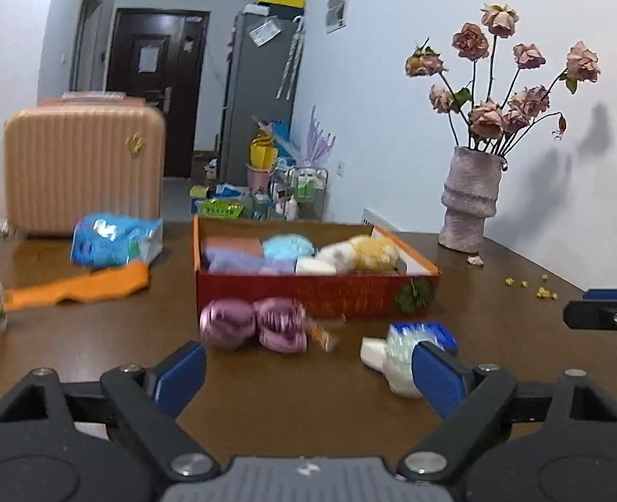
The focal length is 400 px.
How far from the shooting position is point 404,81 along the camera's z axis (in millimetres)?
1559

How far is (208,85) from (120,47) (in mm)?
1215

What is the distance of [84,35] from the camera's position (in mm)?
3192

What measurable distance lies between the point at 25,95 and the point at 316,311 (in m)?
2.773

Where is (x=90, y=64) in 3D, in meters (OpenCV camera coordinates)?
(-2.285, -1.940, 3.407)

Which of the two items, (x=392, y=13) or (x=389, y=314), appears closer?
(x=389, y=314)

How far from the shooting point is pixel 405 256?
2.046 ft

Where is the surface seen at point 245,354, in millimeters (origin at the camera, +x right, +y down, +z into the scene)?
(-68, 112, 422)

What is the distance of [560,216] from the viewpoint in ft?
2.744

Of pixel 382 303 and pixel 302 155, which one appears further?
pixel 302 155

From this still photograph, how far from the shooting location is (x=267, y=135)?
297.3 centimetres

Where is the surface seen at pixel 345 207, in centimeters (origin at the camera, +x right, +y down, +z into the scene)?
(19.9, -23.4, 213.5)

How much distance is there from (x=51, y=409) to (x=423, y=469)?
0.077 meters

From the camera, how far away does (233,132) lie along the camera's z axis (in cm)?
312.2

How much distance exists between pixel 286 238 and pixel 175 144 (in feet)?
14.474

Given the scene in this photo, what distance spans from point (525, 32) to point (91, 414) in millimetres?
1232

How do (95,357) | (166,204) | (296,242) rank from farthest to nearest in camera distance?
(166,204) > (296,242) > (95,357)

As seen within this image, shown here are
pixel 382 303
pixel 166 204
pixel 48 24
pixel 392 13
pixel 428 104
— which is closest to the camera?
pixel 382 303

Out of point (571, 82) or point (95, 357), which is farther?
point (571, 82)

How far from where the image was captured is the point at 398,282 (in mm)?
516

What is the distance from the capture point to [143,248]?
56.6cm

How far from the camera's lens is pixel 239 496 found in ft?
0.168

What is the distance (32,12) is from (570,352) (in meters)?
3.219
